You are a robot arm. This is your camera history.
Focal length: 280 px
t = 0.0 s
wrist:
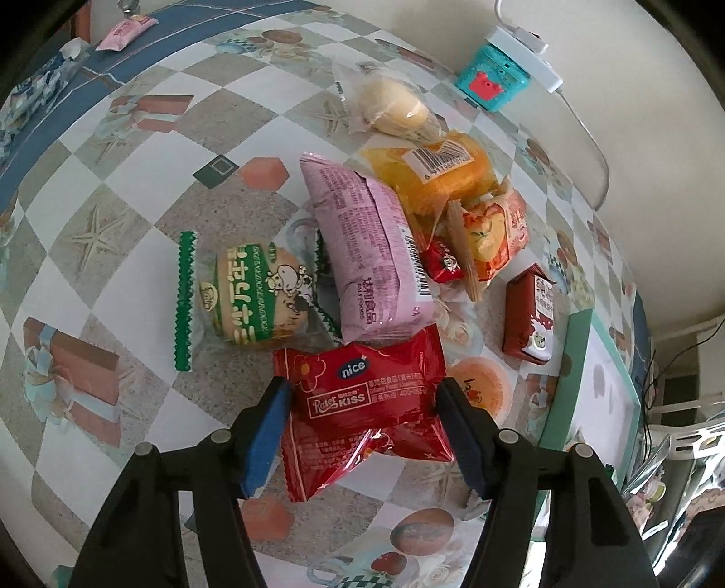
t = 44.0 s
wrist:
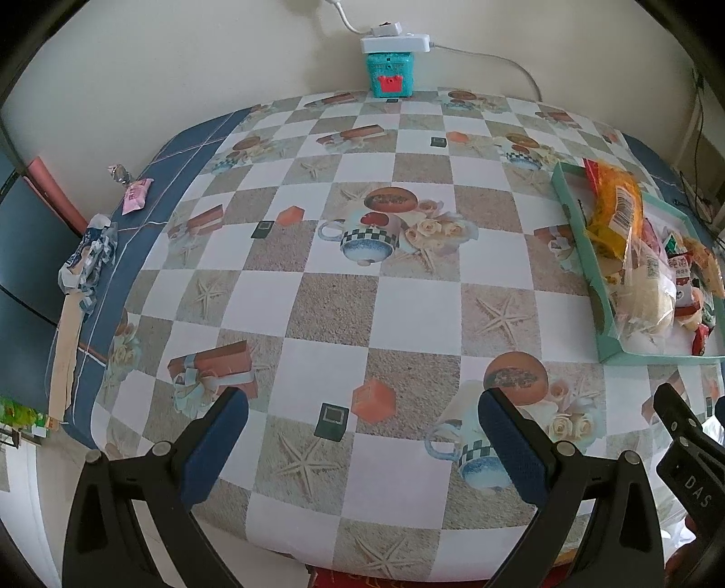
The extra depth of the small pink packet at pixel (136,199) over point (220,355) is 12.8 centimeters.
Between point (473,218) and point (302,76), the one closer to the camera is point (473,218).
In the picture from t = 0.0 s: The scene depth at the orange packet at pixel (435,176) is 15.3 centimeters.
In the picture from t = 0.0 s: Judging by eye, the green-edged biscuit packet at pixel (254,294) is 11.8 centimeters from the camera.
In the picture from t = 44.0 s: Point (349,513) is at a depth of 15.0 centimeters.
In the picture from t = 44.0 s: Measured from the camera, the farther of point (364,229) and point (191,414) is point (364,229).
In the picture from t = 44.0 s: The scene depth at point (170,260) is 28.1 centimeters.
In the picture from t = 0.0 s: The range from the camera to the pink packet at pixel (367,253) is 12.1 centimeters.
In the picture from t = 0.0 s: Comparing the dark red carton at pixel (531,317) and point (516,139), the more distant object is point (516,139).
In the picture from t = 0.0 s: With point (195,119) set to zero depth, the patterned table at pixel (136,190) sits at -2.3 centimeters.
